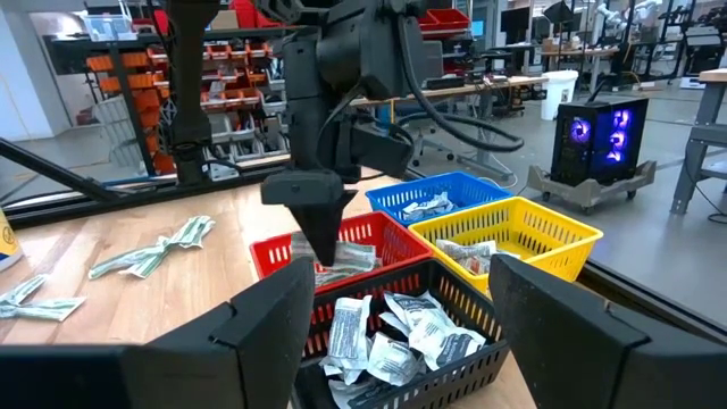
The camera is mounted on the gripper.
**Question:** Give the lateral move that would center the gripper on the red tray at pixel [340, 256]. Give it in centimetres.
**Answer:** 3.5 cm left.

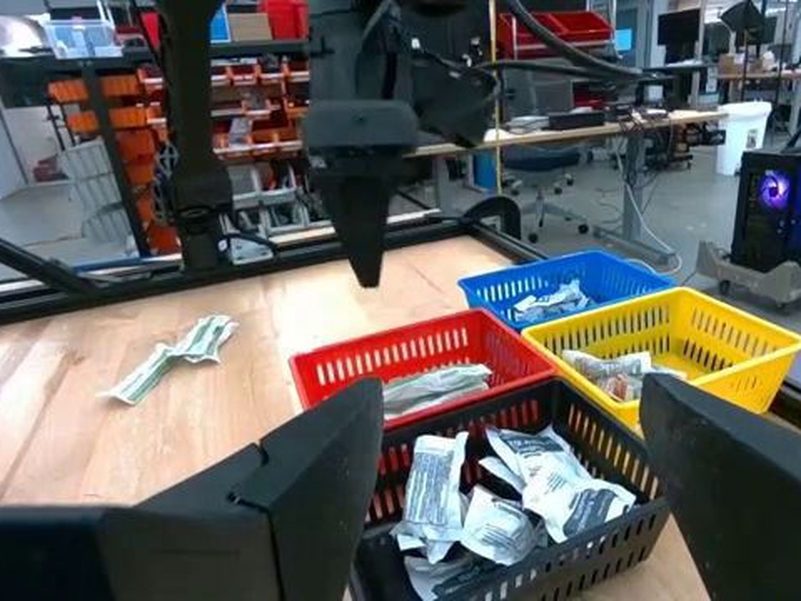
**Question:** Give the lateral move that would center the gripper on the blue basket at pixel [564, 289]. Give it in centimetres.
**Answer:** 8.1 cm right.

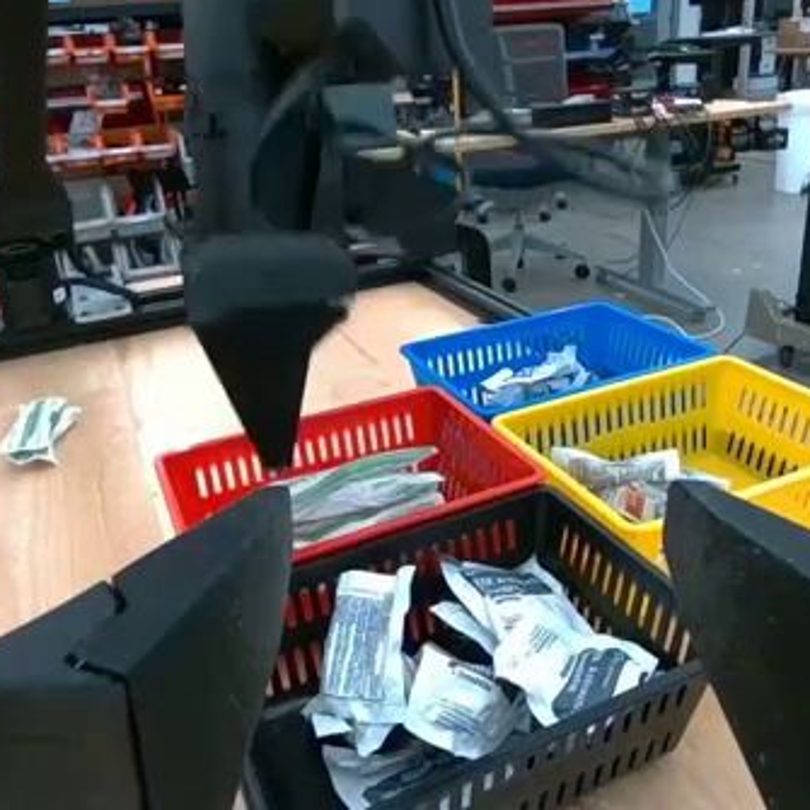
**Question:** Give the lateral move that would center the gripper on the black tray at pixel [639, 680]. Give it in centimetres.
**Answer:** 6.8 cm right.

